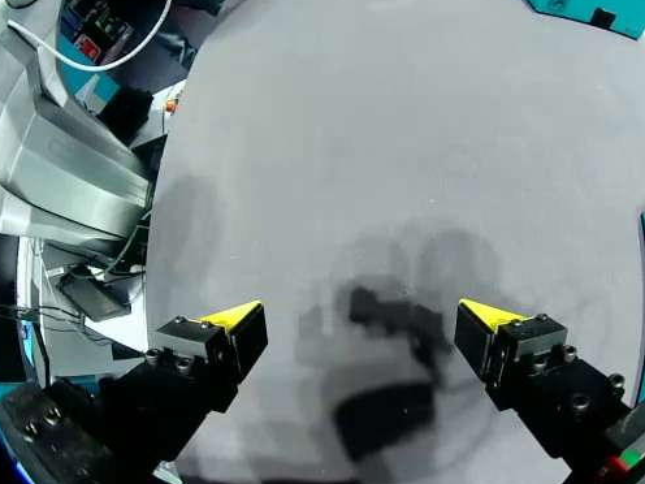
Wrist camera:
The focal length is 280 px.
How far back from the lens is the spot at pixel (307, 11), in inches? Roughly 13.1 in
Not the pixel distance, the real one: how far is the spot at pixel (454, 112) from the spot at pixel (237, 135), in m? Roughly 0.255 m
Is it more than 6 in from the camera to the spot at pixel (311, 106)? Yes
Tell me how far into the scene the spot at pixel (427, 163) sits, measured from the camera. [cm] Roughly 24.0 cm
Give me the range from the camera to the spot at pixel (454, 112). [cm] Roughly 24.0 cm
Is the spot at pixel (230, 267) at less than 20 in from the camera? Yes
